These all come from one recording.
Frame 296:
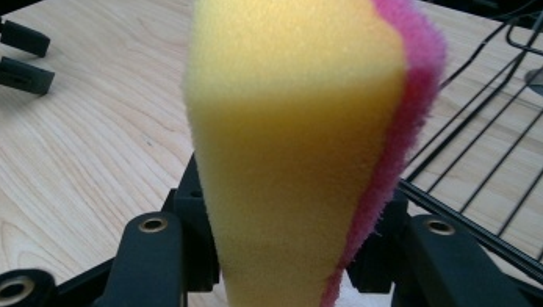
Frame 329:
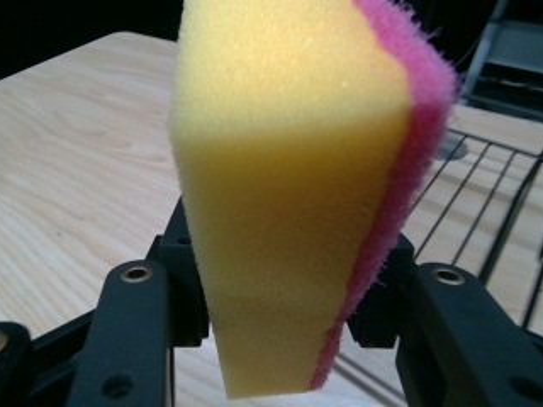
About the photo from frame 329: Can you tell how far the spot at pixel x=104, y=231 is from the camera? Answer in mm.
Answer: 278 millimeters.
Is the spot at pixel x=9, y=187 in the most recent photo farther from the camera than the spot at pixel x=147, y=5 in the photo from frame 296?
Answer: No.
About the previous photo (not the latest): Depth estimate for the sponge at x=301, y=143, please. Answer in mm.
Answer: 40 millimeters.
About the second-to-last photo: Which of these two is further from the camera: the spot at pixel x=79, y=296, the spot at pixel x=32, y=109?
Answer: The spot at pixel x=32, y=109.
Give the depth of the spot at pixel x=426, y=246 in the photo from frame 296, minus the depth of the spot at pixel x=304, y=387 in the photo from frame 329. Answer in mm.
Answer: -26 millimeters.
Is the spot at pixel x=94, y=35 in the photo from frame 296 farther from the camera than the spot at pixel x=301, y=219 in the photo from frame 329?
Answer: Yes.
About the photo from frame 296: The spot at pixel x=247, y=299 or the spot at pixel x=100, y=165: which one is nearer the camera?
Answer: The spot at pixel x=247, y=299.
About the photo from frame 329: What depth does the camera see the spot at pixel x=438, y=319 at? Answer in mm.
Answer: 64 millimeters.
